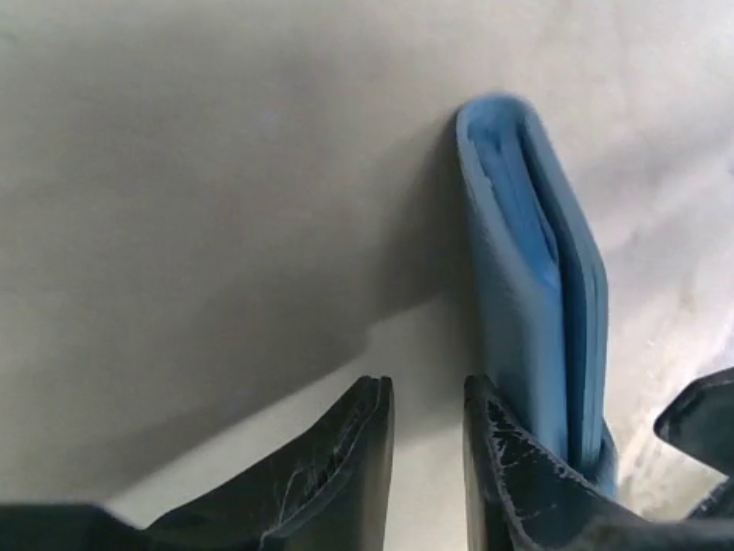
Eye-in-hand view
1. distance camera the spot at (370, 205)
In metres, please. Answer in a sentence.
Measured from the camera, the spot at (370, 205) is 0.146 meters away.
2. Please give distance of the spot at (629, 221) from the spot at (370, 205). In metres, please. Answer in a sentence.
The 3D distance between the spot at (629, 221) and the spot at (370, 205) comes to 0.114 meters.
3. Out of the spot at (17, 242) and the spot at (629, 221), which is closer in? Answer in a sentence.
Between the spot at (17, 242) and the spot at (629, 221), the one more in the foreground is the spot at (17, 242).
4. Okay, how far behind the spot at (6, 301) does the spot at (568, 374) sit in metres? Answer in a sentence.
Seen from the camera, the spot at (568, 374) lies further off than the spot at (6, 301) by about 0.033 meters.
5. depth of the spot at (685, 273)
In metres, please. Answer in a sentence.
As far as I can tell, the spot at (685, 273) is 0.263 meters from the camera.
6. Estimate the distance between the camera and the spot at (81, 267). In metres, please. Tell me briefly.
The depth of the spot at (81, 267) is 0.114 meters.
